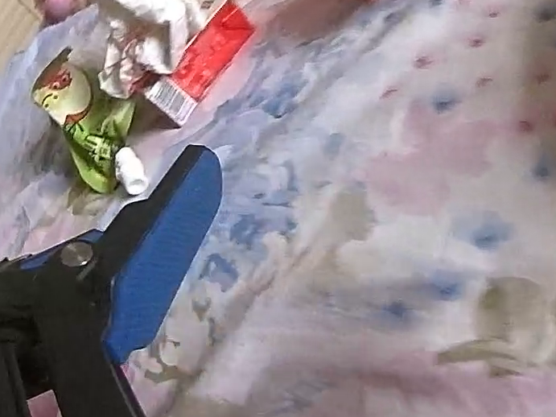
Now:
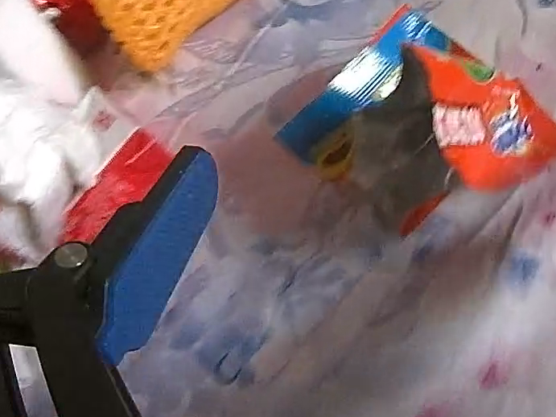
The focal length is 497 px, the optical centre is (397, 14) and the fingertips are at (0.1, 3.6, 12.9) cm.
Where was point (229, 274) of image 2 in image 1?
[284, 62]
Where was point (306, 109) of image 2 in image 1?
out of view
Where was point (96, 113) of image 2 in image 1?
[202, 2]
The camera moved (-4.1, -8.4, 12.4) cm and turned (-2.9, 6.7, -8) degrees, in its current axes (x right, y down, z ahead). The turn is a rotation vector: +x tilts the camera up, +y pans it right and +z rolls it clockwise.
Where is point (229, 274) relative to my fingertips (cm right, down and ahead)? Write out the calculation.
Same point in image 1: (284, 62)
Lens distortion: too large to triangulate
Estimated depth ~ 14.2 cm
Right of the camera ~ -5.6 cm
Down from the camera ~ 8.6 cm
Offset = (right, down, depth) - fingertips = (-5.6, 8.6, 14.2) - (0.1, 3.6, 12.9) = (-5.7, 5.0, 1.3) cm
Between the fingers? no
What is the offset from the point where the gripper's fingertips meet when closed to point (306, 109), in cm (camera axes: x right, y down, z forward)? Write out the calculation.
Same point in image 1: out of view, so can't triangulate
Estimated depth ~ 14.7 cm
Right of the camera = (x - centre x) * depth / focal length = (306 - 397) * 14.7 / 497 = -2.7 cm
Down from the camera = (y - centre y) * depth / focal length = (109 - 14) * 14.7 / 497 = 2.8 cm
Offset = (right, down, depth) - fingertips = (-2.7, 2.8, 14.7) - (0.1, 3.6, 12.9) = (-2.8, -0.8, 1.8) cm
Between the fingers? no
